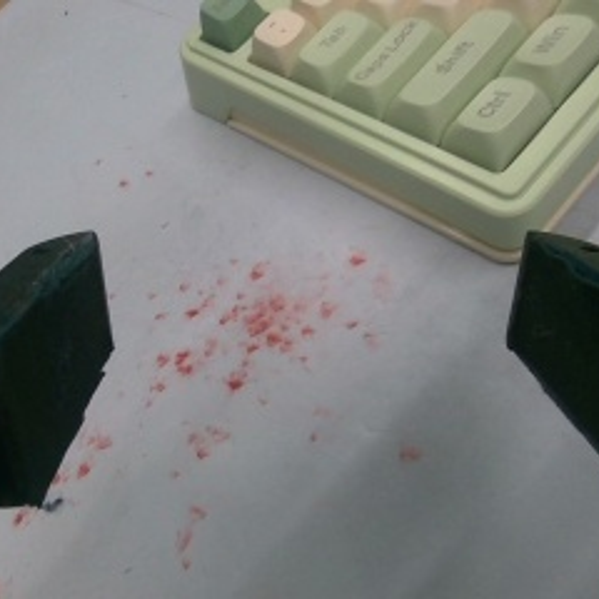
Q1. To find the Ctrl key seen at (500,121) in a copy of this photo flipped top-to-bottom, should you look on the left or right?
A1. right

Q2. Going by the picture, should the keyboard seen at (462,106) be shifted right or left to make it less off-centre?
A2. left

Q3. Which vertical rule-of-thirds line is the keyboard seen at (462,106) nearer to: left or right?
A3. right

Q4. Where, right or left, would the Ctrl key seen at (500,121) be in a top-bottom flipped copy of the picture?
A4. right

